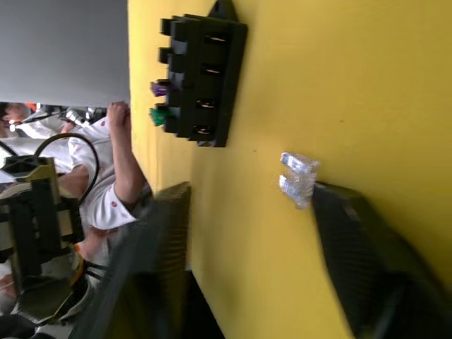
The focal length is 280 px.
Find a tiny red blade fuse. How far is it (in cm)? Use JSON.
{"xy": [297, 183], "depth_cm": 10.0}
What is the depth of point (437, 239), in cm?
6.5
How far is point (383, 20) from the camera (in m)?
0.074
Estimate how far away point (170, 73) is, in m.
0.141
